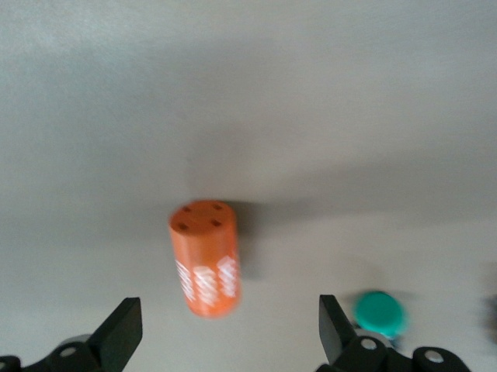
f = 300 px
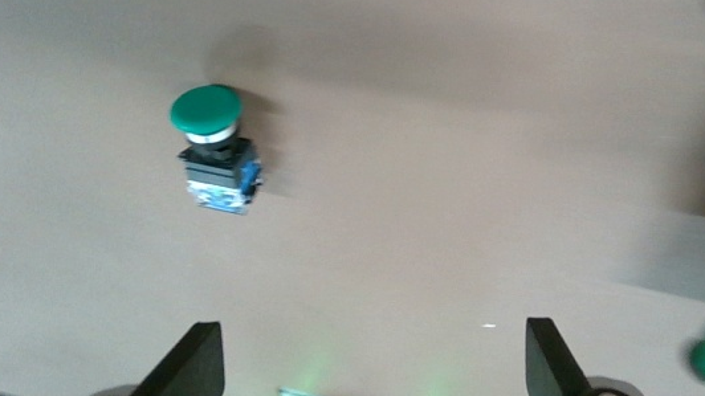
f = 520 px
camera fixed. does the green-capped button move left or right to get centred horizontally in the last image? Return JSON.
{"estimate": "right"}
